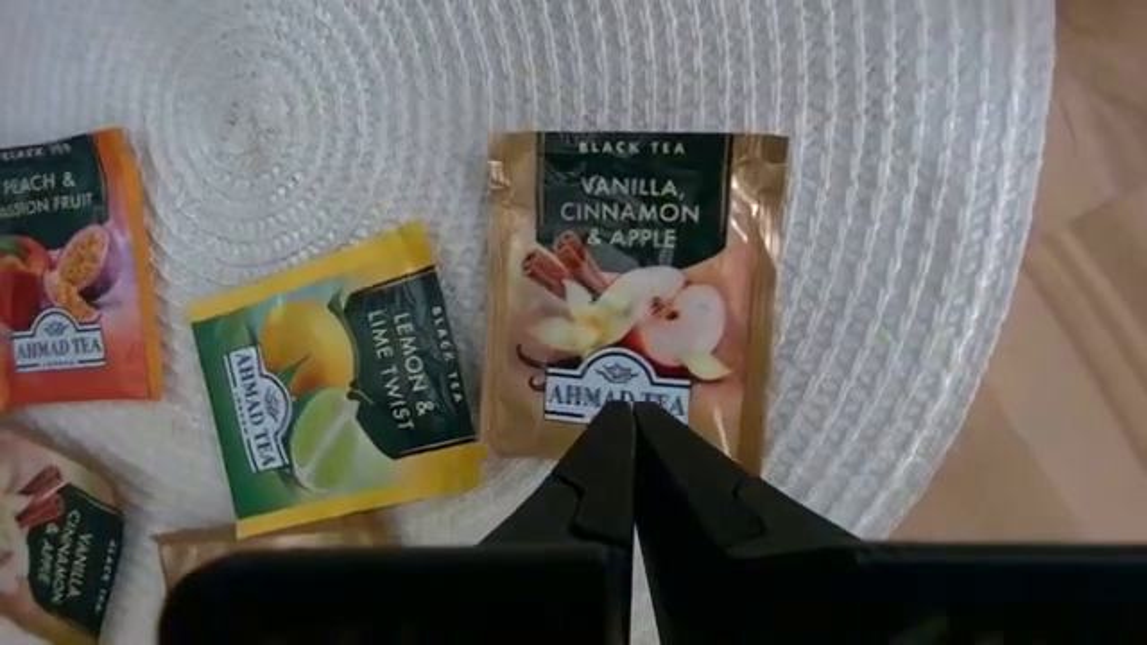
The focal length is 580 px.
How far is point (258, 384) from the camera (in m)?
0.151
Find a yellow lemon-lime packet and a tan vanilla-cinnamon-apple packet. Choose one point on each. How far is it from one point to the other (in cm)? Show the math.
Yellow lemon-lime packet: at (341, 387), depth ≈ 14.6 cm
Tan vanilla-cinnamon-apple packet: at (638, 285), depth ≈ 12.8 cm
Gap across the image ≈ 7.7 cm
Depth gap = 14.6 - 12.8 = 1.8 cm
Total distance = sqrt(gap across the image^2 + depth gap^2) = sqrt(7.7^2 + 1.8^2) = 7.9 cm
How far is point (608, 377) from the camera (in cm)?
13.0
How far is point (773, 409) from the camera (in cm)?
12.7
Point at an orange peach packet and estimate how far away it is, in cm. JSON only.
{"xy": [61, 269], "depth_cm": 16.5}
